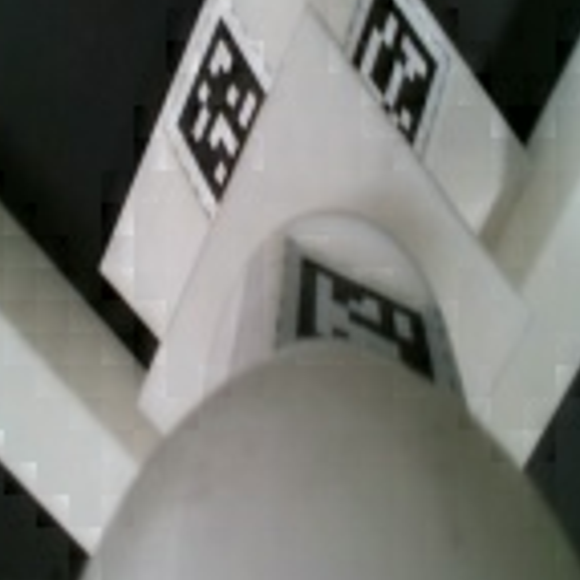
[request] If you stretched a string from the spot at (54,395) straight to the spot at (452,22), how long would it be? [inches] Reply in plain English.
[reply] The vector from the spot at (54,395) to the spot at (452,22) has a length of 4.7 inches.
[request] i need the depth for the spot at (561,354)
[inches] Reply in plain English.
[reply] The picture puts the spot at (561,354) at a depth of 6.4 inches.
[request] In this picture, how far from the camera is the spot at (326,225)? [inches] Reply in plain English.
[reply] The distance between the lens and the spot at (326,225) is 4.6 inches.
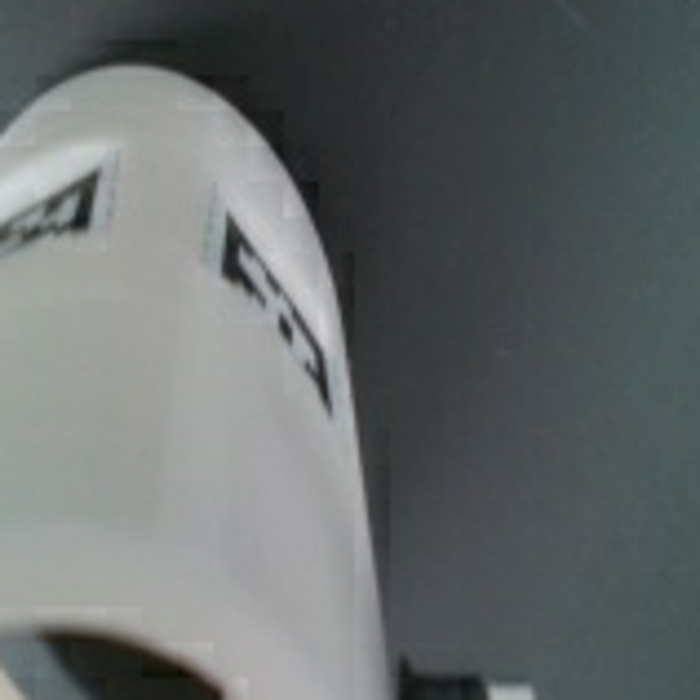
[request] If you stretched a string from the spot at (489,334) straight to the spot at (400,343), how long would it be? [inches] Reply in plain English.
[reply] The vector from the spot at (489,334) to the spot at (400,343) has a length of 0.8 inches.
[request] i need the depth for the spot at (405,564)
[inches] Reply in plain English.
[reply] The picture puts the spot at (405,564) at a depth of 6.3 inches.
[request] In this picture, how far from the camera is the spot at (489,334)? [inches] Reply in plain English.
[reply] The distance between the lens and the spot at (489,334) is 6.1 inches.
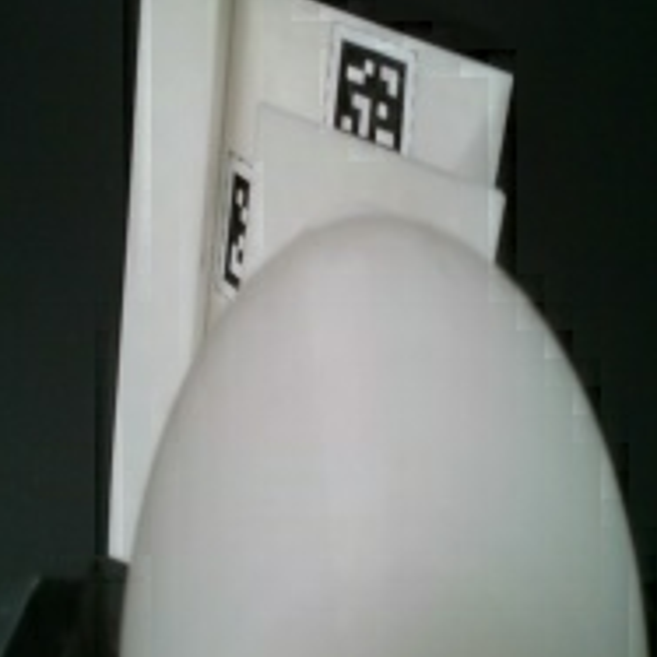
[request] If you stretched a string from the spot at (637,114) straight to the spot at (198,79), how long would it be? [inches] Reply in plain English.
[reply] The vector from the spot at (637,114) to the spot at (198,79) has a length of 5.5 inches.
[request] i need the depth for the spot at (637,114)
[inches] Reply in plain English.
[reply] The picture puts the spot at (637,114) at a depth of 7.1 inches.
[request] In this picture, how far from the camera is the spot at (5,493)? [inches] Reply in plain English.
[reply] The distance between the lens and the spot at (5,493) is 7.9 inches.
